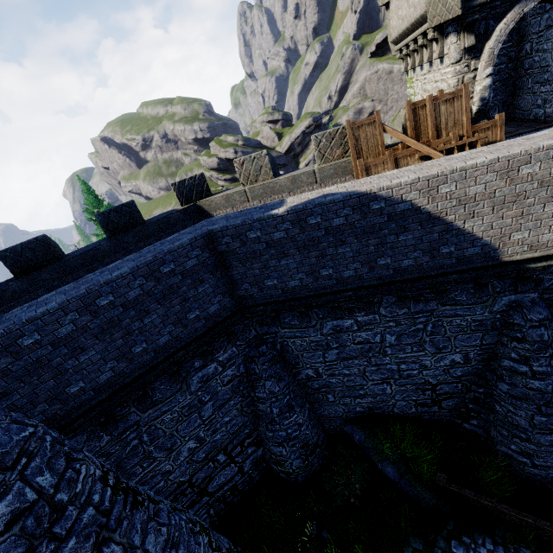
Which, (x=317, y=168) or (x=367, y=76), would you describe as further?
(x=367, y=76)

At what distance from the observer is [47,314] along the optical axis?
570 centimetres

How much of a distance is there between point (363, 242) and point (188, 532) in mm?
8464

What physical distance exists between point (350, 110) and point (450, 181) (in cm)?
6904

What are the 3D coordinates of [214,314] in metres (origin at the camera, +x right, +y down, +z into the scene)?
(-1.78, 1.11, 7.98)

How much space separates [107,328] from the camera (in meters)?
6.42

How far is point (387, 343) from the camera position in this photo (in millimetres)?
9156

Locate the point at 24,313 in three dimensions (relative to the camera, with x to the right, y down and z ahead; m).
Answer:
(-5.20, 0.76, 5.71)

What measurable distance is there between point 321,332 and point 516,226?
5762 millimetres

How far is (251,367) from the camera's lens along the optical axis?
977cm

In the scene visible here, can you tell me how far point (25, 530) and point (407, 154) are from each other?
12058 mm

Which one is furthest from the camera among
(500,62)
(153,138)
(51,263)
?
(153,138)

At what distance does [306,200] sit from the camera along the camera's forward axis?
6.76 meters

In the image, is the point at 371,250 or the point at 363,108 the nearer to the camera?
the point at 371,250

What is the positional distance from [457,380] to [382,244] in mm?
6367

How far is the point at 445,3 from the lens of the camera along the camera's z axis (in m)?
7.62

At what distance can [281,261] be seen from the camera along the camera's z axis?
7.48 m

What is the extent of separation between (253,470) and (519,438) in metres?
9.51

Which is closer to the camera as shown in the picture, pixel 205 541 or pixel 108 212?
pixel 205 541

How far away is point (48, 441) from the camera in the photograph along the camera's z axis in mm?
4820

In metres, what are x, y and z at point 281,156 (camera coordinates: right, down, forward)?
(1.07, -26.94, 62.25)

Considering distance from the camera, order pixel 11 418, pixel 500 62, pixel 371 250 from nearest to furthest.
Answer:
pixel 11 418
pixel 371 250
pixel 500 62

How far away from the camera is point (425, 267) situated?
7.06 metres
